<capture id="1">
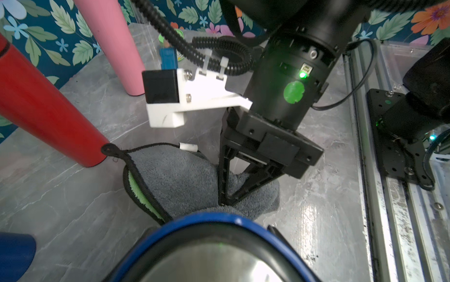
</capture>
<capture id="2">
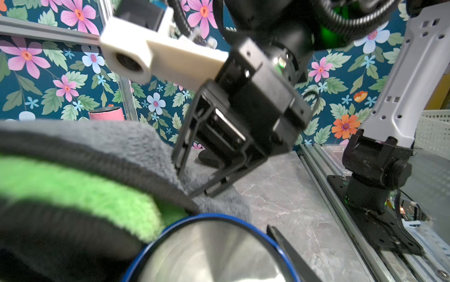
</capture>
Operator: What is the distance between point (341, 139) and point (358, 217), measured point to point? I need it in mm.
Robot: 379 mm
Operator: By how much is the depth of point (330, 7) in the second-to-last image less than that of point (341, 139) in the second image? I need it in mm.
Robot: 519 mm
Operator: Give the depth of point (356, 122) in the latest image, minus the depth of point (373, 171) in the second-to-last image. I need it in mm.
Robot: 331 mm
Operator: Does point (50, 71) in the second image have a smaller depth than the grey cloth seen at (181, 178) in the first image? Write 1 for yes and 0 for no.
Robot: 0
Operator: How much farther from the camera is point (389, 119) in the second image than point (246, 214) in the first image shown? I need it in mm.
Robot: 80 mm
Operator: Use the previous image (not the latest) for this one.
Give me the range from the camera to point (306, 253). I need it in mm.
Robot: 227 mm
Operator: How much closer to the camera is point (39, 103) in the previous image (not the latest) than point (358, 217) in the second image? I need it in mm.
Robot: 138 mm
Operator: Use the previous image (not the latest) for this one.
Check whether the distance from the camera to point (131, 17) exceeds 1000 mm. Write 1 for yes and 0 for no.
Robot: 0
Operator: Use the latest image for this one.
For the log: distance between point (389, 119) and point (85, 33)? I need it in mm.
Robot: 777 mm
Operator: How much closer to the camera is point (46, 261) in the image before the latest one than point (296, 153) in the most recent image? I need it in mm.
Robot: 396 mm
